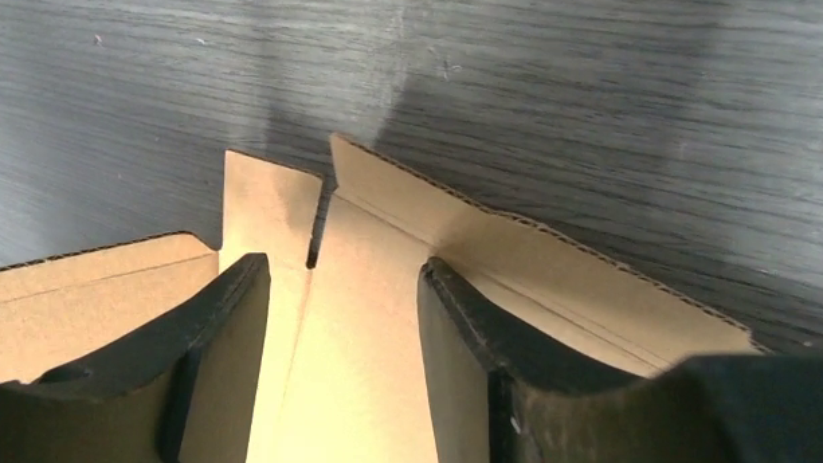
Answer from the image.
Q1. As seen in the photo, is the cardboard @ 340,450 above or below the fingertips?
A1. below

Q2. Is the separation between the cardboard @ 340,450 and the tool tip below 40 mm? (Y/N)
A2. N

